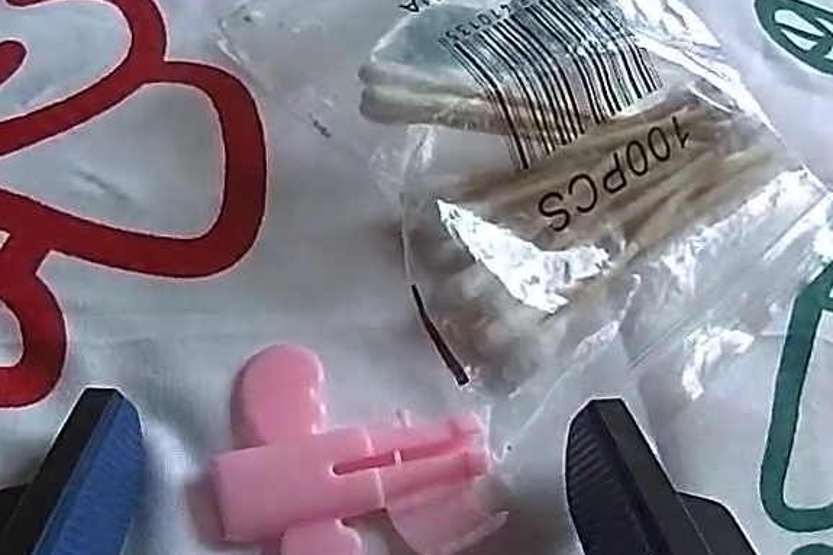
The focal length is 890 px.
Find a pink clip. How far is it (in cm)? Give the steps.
Location: (302, 474)
Edge pixels: (221, 453), (461, 549)
Size in the image = √((461 - 221)² + (549 - 453)²) = 258 px
Actual size ≈ 3.6 cm
Depth = focal length · actual size / size in the image = 890 · 3.6 / 258 = 12.4 cm
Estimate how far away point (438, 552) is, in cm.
11.6
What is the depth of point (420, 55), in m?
0.139
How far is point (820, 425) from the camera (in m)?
0.134
